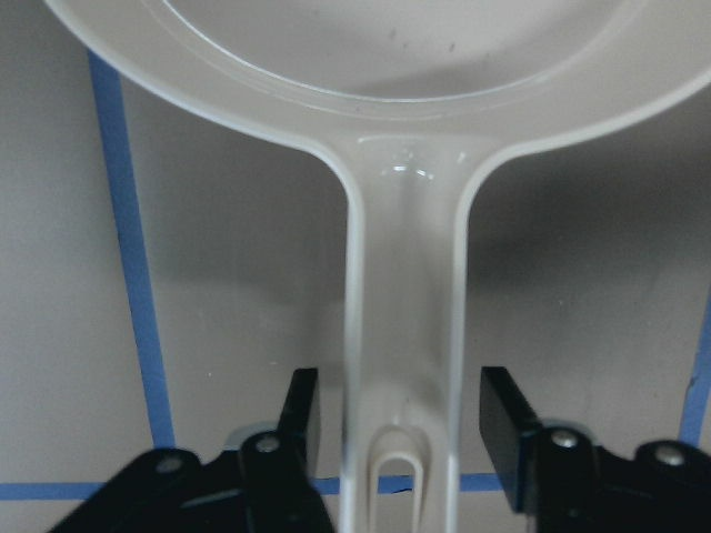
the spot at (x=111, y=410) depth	8.9 in
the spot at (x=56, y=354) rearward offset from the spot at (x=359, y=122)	2.0 in
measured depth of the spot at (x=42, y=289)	8.2 in
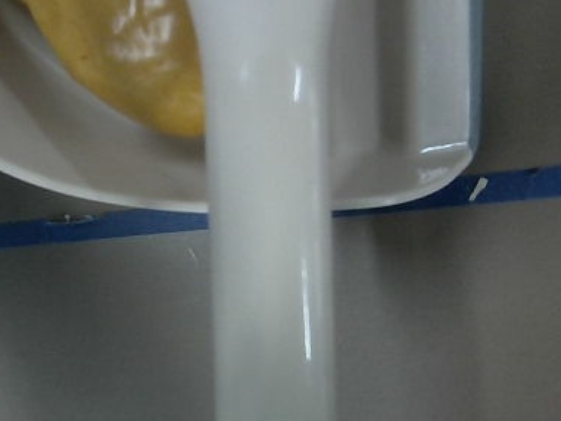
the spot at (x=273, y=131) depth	4.6 in
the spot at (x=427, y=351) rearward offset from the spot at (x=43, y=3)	2.6 in
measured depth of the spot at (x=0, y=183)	9.3 in
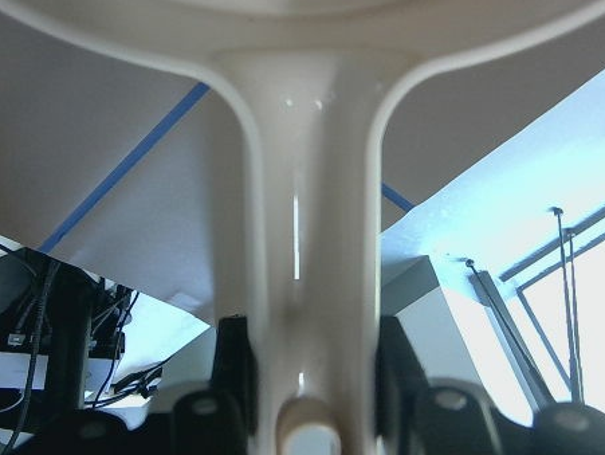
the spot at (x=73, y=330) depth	25.1 in
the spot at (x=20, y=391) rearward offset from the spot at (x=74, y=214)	7.9 in
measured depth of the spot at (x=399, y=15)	6.8 in
